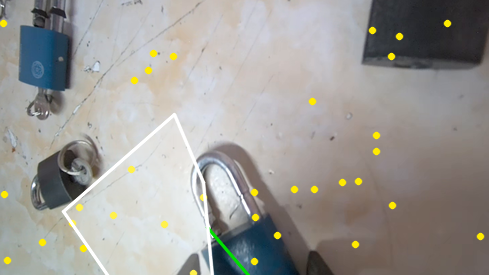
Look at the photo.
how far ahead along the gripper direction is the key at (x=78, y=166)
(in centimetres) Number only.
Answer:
6.0
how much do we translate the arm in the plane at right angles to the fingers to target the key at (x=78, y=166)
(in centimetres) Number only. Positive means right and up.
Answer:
(-10.8, 0.9)
